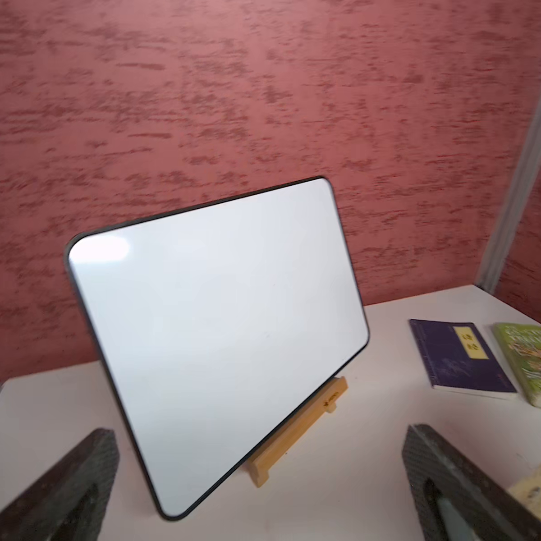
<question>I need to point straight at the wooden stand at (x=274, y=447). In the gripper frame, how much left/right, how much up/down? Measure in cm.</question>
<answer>2 centimeters right; 27 centimeters down</answer>
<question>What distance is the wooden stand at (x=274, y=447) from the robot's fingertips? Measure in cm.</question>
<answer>roughly 33 centimeters</answer>
